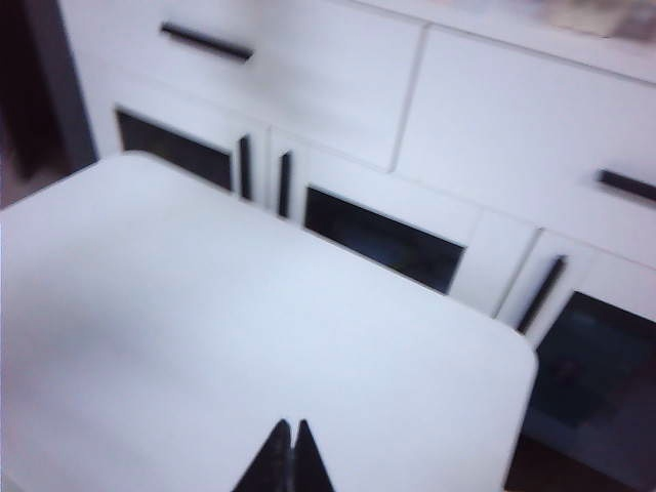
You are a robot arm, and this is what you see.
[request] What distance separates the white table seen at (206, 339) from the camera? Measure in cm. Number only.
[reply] 53.9
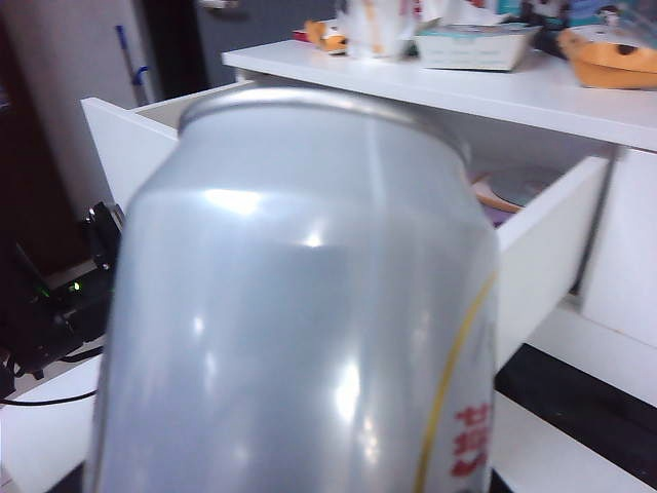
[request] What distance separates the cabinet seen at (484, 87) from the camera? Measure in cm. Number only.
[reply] 50.8
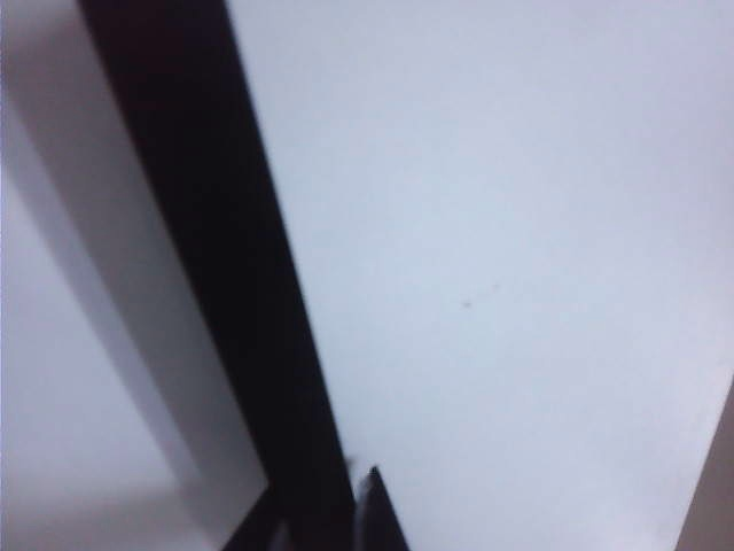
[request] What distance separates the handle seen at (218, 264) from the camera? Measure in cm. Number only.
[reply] 8.2
